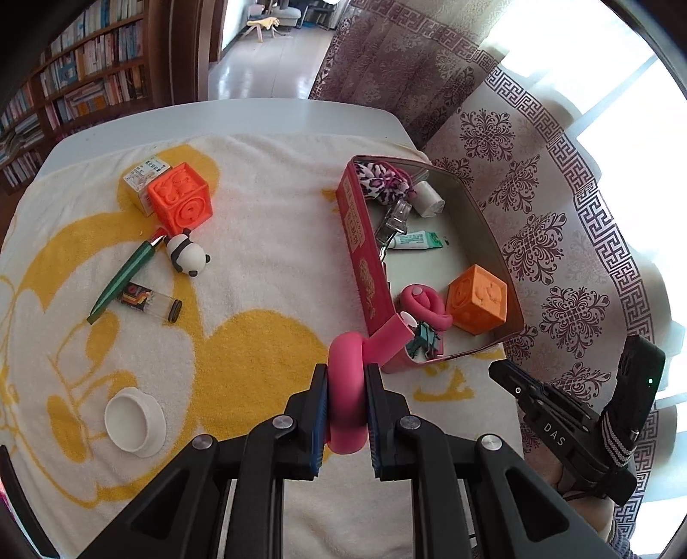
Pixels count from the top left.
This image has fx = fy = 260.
Of point <294, 170> and point <205, 233>, which sits deeper in the scene? -> Farther: point <294, 170>
depth of point <153, 161>
A rough figure will do. -> It's roughly 8 inches from the lens.
Checking: how far is point <187, 314> from my camera right now? A rough figure will do. -> It's about 9 inches away.
Could you work out the distance between point <294, 170> and point <205, 233>? A rough figure will do. -> Just about 6 inches.
Q: distance between point <187, 314> and point <353, 125>? A rough figure will do. -> It comes to 16 inches.
